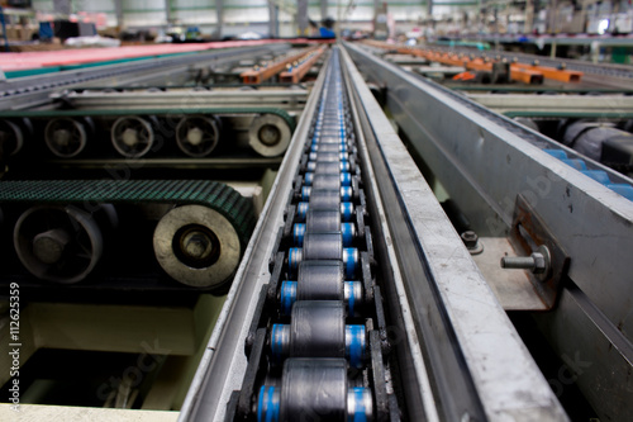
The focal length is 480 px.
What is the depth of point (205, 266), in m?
0.504
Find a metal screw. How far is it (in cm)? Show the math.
Position in the image: (529, 261)
Edges: (501, 264), (550, 260)
Apparent span = sqrt((550 - 501)**2 + (264 - 260)**2) = 49 px
Real span ~ 3.2 cm
Distance from the camera = focal length * real span / apparent span = 480 * 3.2 / 49 = 31.3 cm
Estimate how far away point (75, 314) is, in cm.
52.2
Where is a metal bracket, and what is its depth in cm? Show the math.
Position in the image: (534, 242)
Edges: (518, 195), (555, 303)
Apparent span = sqrt((555 - 518)**2 + (303 - 195)**2) = 114 px
Real span ~ 8.0 cm
Distance from the camera = focal length * real span / apparent span = 480 * 8.0 / 114 = 33.7 cm
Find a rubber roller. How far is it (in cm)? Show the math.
Position in the image: (62, 241)
Edges: (15, 251), (117, 224)
Apparent span = sqrt((117 - 15)**2 + (251 - 224)**2) = 106 px
Real span ~ 10.8 cm
Distance from the camera = focal length * real span / apparent span = 480 * 10.8 / 106 = 48.9 cm
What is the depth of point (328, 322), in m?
0.237
